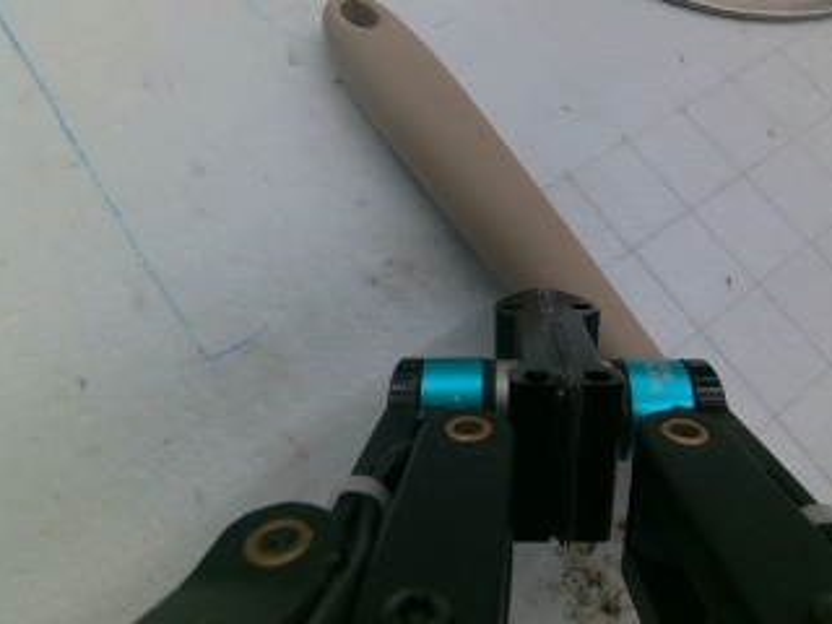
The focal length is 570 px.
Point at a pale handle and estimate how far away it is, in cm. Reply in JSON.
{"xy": [445, 141], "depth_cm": 11.0}
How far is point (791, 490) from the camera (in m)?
0.062
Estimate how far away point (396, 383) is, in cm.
8.0
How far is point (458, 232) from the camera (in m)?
0.128
